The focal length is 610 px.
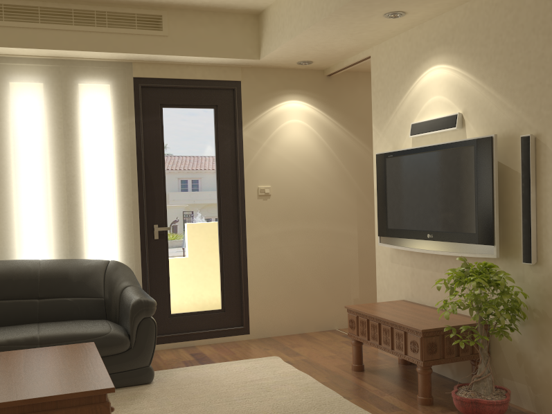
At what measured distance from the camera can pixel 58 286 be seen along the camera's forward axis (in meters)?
4.80

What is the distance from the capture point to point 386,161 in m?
4.93

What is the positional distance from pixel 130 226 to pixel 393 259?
2.30 meters

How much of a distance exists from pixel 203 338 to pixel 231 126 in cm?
201

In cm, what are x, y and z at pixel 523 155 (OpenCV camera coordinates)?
(146, -30, 369)

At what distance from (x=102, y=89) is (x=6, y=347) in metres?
2.36

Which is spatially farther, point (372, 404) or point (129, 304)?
point (129, 304)

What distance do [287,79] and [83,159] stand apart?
209cm

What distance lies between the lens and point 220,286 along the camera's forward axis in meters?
5.81

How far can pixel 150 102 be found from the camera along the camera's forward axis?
5.54 metres

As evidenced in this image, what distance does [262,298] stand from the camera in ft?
19.4

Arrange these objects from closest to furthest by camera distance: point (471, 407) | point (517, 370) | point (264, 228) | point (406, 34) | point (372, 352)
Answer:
point (471, 407) < point (517, 370) < point (406, 34) < point (372, 352) < point (264, 228)

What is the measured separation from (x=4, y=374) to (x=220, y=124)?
3258 millimetres

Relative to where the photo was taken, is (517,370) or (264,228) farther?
(264,228)

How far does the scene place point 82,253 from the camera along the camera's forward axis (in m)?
5.27

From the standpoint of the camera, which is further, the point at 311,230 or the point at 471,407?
the point at 311,230

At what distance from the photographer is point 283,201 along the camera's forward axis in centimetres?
600

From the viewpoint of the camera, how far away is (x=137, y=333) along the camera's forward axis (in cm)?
444

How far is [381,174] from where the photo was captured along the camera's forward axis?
5.01 meters

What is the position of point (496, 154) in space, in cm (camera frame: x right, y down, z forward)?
(135, -32, 382)

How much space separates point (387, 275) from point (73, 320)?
2571mm

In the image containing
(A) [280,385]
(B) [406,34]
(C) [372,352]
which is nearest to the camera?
(A) [280,385]

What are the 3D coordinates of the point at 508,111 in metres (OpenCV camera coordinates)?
(1.43, -0.59, 3.85)
